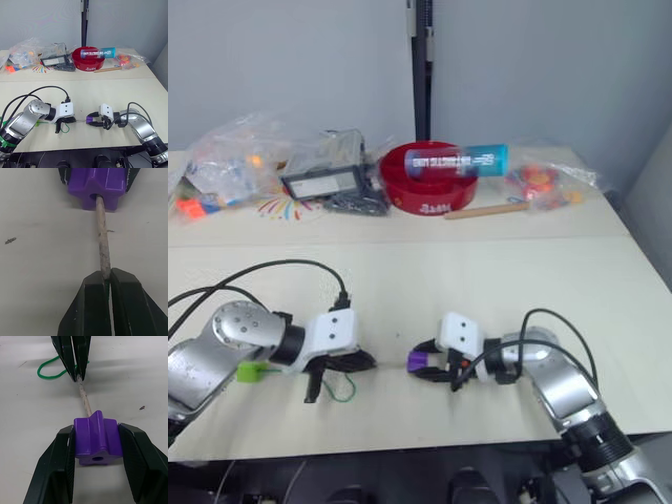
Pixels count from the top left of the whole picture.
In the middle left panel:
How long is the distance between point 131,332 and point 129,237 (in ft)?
0.25

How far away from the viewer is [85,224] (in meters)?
0.13

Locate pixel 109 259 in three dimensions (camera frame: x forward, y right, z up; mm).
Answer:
(105, 13, -4)

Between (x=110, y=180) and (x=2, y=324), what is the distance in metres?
0.10

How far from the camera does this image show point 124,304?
67mm

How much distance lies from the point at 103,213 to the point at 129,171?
1.06 inches

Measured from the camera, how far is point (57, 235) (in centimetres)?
13.2

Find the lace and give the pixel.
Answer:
(102, 237)

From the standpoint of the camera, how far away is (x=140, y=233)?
128 millimetres

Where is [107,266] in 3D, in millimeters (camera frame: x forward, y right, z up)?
(100, 11, -7)

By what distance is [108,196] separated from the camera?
123 mm

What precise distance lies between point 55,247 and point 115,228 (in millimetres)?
39

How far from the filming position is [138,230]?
0.13 m

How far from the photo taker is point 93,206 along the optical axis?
0.13 meters

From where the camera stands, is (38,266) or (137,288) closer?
(137,288)

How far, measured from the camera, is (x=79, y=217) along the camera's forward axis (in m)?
0.14
